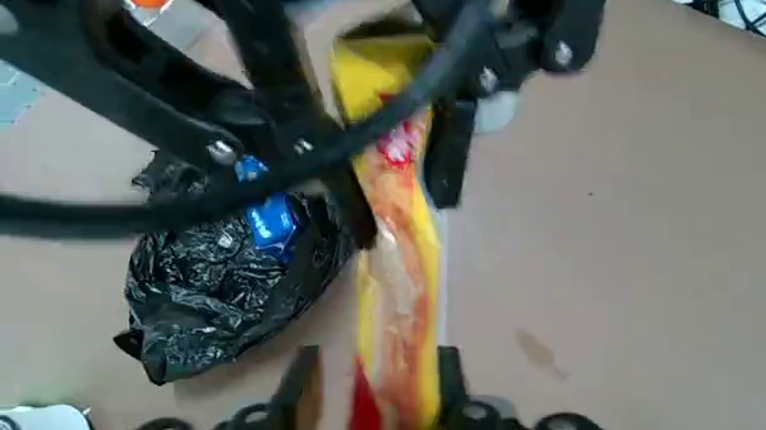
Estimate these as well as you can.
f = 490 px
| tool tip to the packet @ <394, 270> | 2.3 inches. |
